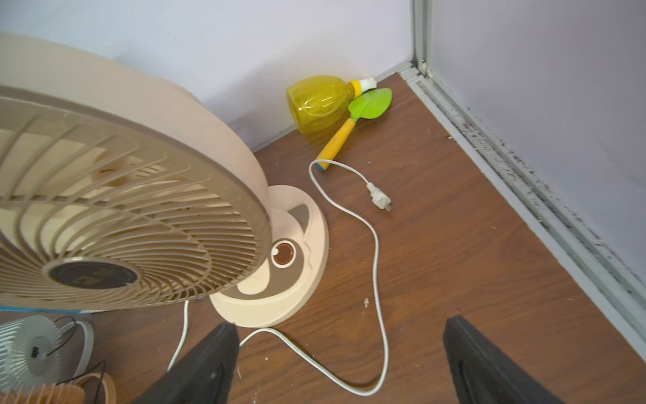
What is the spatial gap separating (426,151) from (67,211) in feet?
1.287

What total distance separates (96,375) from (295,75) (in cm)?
60.8

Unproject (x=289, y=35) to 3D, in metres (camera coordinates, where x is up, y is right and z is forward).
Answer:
(0.272, -0.070, 0.393)

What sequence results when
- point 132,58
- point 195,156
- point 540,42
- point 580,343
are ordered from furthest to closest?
1. point 132,58
2. point 540,42
3. point 580,343
4. point 195,156

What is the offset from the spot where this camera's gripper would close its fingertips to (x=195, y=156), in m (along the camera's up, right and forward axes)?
(0.072, -0.066, 0.015)

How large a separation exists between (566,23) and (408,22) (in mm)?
278

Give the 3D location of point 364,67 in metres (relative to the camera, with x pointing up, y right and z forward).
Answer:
(0.266, 0.072, 0.474)

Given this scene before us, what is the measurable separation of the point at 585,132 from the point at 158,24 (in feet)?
1.860

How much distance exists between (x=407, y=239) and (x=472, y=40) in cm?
31.2

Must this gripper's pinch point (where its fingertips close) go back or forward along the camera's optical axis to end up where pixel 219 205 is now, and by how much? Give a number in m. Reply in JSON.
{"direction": "forward", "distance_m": 0.044}

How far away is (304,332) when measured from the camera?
0.313m

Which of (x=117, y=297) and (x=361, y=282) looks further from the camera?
(x=361, y=282)

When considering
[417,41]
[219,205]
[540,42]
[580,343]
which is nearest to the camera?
[219,205]

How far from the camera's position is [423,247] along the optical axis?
30.6 centimetres

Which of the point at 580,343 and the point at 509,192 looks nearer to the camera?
the point at 580,343

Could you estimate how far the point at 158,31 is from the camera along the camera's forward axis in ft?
1.090

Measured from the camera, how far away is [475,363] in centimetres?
7.4

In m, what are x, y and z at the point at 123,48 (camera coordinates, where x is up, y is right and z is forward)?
(0.213, -0.305, 0.333)

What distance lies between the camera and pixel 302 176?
1.398 feet

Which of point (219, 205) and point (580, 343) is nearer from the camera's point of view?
point (219, 205)

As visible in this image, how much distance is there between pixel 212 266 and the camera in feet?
0.636

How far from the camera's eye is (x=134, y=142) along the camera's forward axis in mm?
97

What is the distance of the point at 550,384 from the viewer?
21.8 cm

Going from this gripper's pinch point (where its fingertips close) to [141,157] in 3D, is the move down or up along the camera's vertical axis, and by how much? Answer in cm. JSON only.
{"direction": "up", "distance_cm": 7.0}

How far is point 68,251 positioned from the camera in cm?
13.8

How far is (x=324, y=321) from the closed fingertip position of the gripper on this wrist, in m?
0.238

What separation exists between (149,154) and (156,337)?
1.457ft
